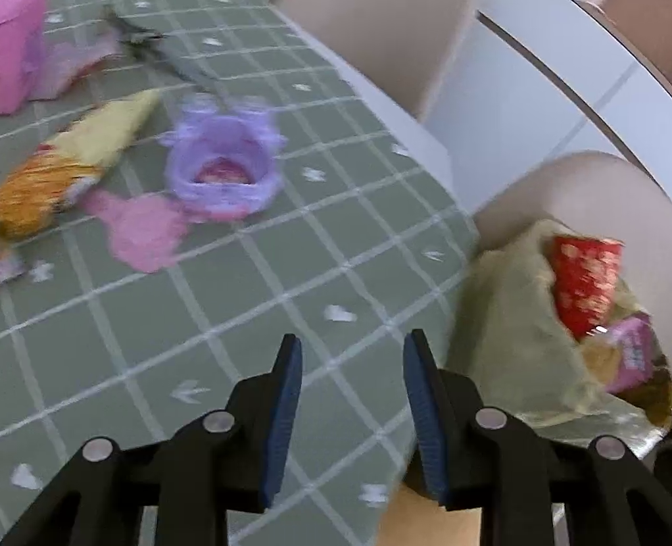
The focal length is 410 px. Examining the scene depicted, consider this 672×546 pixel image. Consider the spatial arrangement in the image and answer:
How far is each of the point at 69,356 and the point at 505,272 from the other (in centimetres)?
29.1

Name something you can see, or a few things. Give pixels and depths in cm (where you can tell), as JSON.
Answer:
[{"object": "lilac frilled plastic cup", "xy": [223, 158], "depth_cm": 25.0}, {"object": "pink peeled lid film", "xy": [137, 231]}, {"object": "green checked tablecloth", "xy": [223, 316], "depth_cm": 21.3}]

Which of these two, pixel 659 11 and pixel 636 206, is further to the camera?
pixel 659 11

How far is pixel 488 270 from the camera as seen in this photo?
317 mm

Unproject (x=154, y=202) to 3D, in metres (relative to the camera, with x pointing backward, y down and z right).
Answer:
(-0.228, -0.042, -0.111)

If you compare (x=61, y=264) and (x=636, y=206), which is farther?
(x=636, y=206)

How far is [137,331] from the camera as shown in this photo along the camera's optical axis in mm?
190

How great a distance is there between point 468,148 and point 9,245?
106.4cm

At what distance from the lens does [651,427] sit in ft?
0.71

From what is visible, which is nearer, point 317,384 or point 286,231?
point 317,384

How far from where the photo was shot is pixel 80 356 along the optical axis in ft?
0.56

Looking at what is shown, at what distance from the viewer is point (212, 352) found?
0.660 feet

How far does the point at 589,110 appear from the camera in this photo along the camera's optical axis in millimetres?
760

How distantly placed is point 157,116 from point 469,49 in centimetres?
88.4

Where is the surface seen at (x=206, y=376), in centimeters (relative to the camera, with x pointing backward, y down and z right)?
(-19.4, 5.3, -6.6)

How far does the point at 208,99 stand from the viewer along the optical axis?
0.29 m

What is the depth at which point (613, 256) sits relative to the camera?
0.27 m

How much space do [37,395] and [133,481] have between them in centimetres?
13.9
